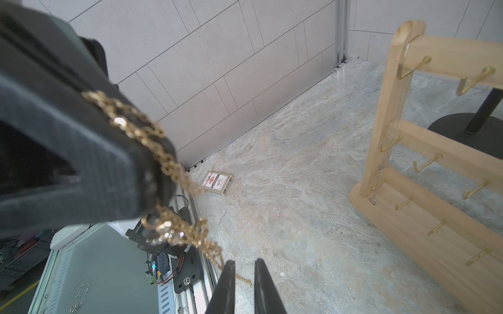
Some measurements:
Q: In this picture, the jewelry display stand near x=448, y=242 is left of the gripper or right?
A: Right
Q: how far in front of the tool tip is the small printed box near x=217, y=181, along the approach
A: 394 millimeters
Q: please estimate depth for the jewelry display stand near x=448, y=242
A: 222 millimeters
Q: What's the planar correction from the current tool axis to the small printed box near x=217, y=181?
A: 83 millimeters left / 188 millimeters down
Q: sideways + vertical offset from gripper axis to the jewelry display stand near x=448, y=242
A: 257 millimeters right / 91 millimeters down
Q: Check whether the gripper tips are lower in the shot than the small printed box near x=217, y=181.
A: Yes
